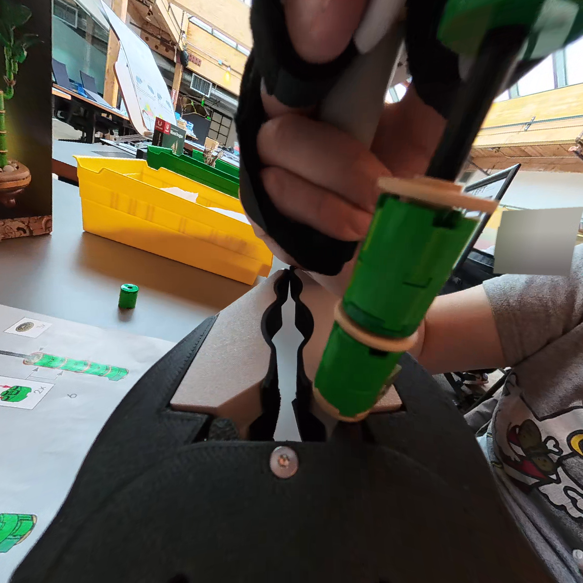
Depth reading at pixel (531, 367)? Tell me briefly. 26.6 cm or so.
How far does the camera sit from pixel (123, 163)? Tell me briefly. Approximately 42.7 cm.
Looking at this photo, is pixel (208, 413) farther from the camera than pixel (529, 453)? No
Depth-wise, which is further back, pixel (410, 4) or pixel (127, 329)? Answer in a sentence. The farther one is pixel (127, 329).
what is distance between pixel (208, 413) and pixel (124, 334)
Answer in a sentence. My estimate is 21.6 cm.
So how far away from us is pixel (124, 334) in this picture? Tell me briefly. Somewhere near 23.1 cm.
